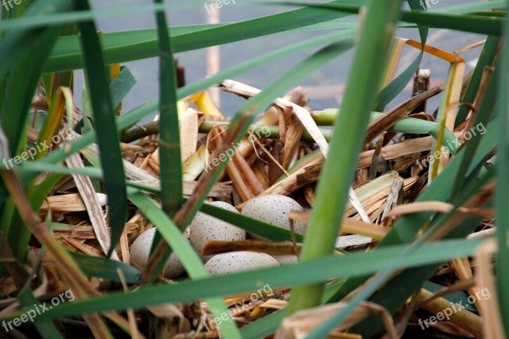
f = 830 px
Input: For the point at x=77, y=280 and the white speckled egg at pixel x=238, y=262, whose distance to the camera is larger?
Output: The white speckled egg at pixel x=238, y=262 lies farther out.
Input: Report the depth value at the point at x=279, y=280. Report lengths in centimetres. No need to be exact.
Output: Estimated at 40 centimetres.
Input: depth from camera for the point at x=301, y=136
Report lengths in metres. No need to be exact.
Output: 0.82 metres.
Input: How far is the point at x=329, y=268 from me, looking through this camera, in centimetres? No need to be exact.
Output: Roughly 40 centimetres from the viewpoint.
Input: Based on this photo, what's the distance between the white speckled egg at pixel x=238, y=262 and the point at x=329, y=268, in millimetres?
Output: That's roughly 247 millimetres.
